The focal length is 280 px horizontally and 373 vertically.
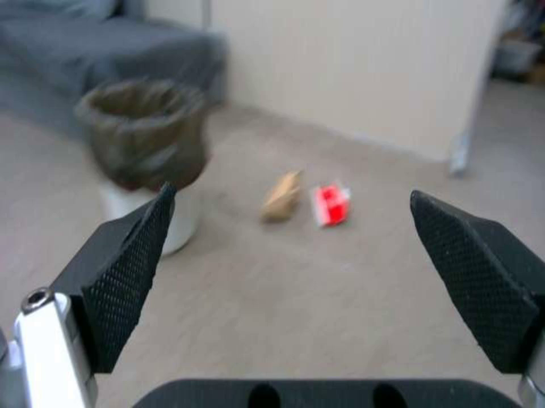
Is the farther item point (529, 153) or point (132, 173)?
point (529, 153)

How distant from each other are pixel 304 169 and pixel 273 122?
436mm

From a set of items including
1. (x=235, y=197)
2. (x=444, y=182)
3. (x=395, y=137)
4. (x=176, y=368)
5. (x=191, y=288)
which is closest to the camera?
(x=176, y=368)

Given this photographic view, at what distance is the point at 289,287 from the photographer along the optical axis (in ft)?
2.059

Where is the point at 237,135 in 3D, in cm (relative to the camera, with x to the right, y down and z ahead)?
(-16.5, -23.7, 127.1)

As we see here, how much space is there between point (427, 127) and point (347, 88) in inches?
15.19

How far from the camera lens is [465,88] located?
1.159 meters

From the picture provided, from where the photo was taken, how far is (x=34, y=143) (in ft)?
3.389

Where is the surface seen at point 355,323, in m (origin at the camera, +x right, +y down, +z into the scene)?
(0.166, 0.183, 0.571)

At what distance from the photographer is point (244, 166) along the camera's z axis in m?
1.046

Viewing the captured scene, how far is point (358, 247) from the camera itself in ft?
2.476

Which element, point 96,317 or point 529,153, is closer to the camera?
point 96,317

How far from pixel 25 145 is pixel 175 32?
0.687 m

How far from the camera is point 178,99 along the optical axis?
27.84 inches

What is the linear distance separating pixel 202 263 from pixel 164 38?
2.698ft

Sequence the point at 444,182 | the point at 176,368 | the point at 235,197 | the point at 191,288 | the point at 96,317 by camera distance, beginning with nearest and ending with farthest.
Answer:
1. the point at 96,317
2. the point at 176,368
3. the point at 191,288
4. the point at 235,197
5. the point at 444,182

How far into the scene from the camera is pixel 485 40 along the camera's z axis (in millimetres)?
1085

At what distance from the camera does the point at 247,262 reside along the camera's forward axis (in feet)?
2.216

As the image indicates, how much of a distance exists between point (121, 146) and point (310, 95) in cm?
109.2

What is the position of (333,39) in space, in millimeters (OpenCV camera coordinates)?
(280, -585, 1313)

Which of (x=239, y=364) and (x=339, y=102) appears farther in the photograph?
(x=339, y=102)

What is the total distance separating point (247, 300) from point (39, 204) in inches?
25.35

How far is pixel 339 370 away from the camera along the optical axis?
493 mm
